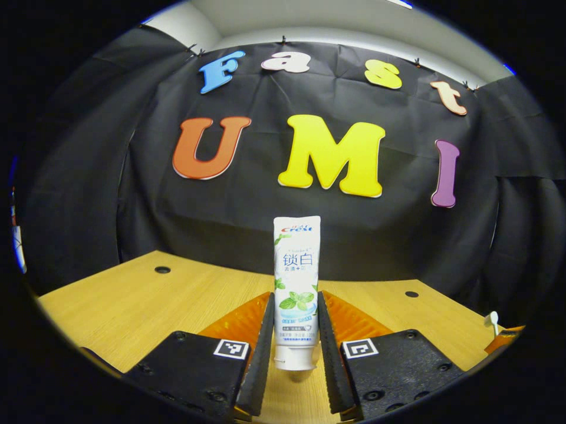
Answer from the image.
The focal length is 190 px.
The distance from the toothpaste located at (x=296, y=288) to the point at (x=336, y=163) is 0.530 m.
Comparing how far the point at (x=308, y=145) and the toothpaste located at (x=296, y=288) are from the camera, the farther is the point at (x=308, y=145).
Between the point at (x=234, y=318) and the point at (x=233, y=278), the object deeper in the scene is the point at (x=233, y=278).
Relative to the camera, the point at (x=336, y=163) sits at a depth of 0.563 m.
The Euclidean distance from the point at (x=233, y=278) to the point at (x=234, y=318) measures 0.438 m.
The point at (x=384, y=238) lies at roughly 0.556 m from the camera.
Measured in 3D, the distance from the point at (x=375, y=121) to the point at (x=433, y=237) is 0.537 m.
The point at (x=308, y=145) lies at a distance from the point at (x=384, y=238) of about 0.431 m.
